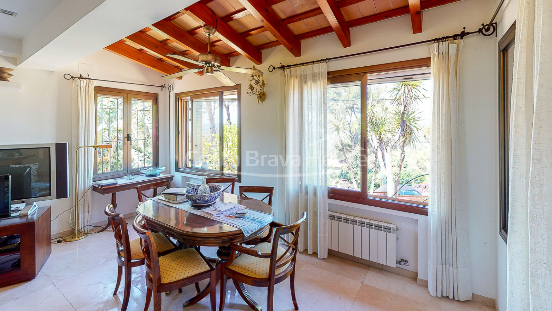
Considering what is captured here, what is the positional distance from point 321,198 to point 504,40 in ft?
6.86

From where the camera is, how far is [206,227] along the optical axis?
1.73m

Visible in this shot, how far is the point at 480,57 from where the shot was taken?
6.40 feet

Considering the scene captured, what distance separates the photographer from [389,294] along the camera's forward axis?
2129mm

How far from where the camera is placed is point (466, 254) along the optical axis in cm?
201

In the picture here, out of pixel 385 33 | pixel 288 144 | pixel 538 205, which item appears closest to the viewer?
pixel 538 205

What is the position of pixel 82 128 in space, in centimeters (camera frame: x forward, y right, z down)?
(330, -285, -40)

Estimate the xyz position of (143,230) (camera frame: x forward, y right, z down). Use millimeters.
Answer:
(1503, -888, 500)

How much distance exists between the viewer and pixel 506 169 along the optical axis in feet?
5.82

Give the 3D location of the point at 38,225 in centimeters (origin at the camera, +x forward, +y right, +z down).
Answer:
(244, -258, 75)

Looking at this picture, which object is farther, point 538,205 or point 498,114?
point 498,114

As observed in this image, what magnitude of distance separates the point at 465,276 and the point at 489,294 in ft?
0.76

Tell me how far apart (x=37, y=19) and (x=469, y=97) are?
14.1 feet

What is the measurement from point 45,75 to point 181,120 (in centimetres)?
192

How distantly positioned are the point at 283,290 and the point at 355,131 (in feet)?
6.20

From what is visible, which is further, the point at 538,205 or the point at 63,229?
the point at 63,229

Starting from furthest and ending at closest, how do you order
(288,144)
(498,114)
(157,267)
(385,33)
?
1. (288,144)
2. (385,33)
3. (498,114)
4. (157,267)

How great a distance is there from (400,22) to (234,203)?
2507 mm

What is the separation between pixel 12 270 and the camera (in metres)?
2.25

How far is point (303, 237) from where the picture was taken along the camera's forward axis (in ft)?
9.55

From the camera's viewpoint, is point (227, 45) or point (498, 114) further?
point (227, 45)

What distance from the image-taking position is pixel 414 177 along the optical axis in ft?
8.08

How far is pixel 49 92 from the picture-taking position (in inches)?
123
